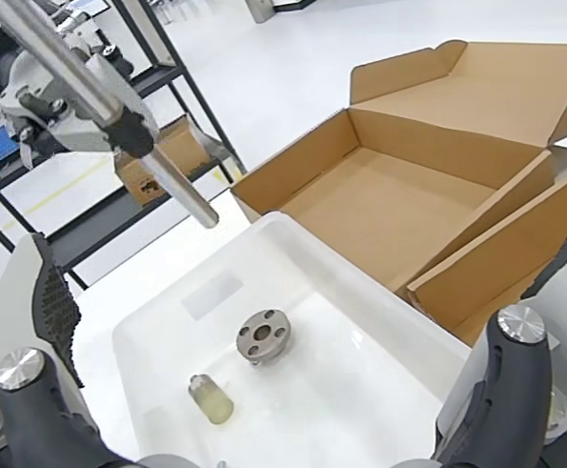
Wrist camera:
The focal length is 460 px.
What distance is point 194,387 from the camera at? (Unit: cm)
Roughly 43.2 centimetres from the viewpoint.
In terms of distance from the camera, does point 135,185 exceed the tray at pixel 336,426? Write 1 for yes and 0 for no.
1
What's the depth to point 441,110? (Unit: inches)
It's 21.2 inches away.
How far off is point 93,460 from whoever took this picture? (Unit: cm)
6.9 centimetres from the camera.
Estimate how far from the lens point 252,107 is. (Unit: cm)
Close to 287.7 centimetres.
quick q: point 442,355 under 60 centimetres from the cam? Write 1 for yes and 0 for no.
1
